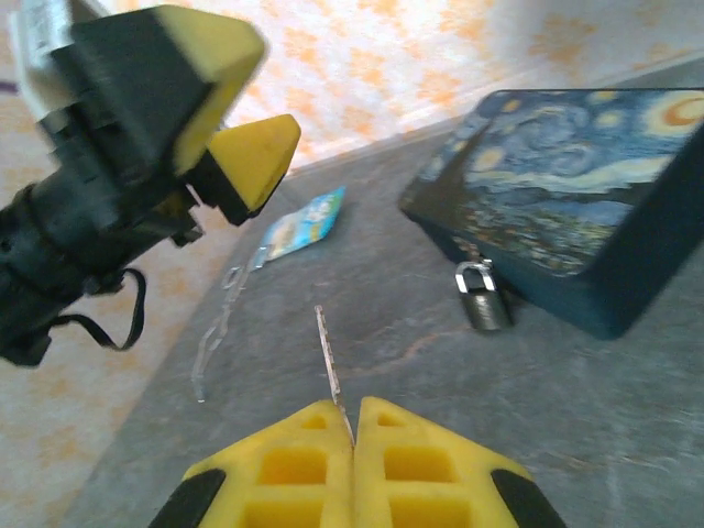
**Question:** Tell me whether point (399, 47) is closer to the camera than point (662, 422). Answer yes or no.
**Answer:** No.

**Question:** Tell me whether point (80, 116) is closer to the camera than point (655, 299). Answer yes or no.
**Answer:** Yes.

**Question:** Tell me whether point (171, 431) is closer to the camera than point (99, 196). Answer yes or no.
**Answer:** No.

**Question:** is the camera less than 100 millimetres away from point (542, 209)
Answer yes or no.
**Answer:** No.

